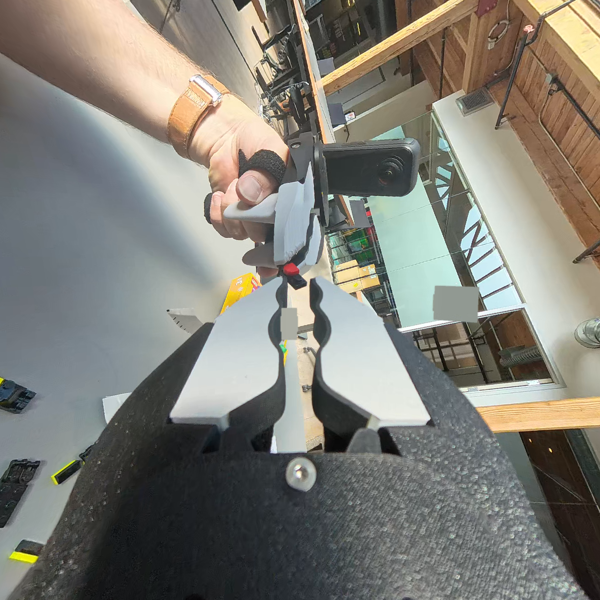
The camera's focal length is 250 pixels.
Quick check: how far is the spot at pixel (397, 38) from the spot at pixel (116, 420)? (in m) 5.223 m
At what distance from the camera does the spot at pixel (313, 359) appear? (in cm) 267.8 cm
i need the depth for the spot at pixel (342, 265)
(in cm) 463.1 cm
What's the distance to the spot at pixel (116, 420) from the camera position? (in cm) 6.2 cm
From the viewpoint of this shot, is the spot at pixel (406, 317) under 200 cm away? no
